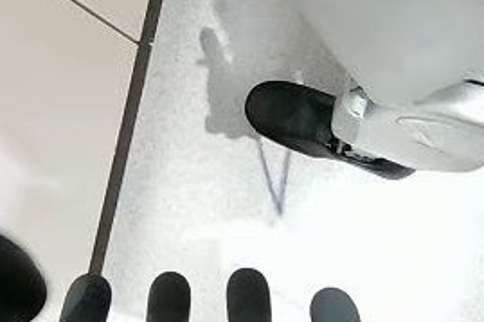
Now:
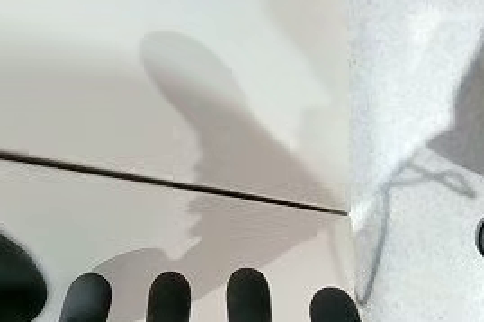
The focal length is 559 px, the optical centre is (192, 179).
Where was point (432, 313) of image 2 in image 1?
[192, 156]
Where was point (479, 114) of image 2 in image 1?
out of view
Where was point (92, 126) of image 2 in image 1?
out of view
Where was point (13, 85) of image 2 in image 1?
out of view
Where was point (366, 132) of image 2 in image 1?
out of view
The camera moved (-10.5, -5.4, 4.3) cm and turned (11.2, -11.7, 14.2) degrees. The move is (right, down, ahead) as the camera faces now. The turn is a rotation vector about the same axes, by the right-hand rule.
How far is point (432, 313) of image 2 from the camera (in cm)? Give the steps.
Match in image 1: (192, 156)
Lens distortion: too large to triangulate
Estimated depth ≈ 57.2 cm
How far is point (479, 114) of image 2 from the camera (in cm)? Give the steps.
Match in image 1: out of view, so can't triangulate
Estimated depth ≈ 57.7 cm
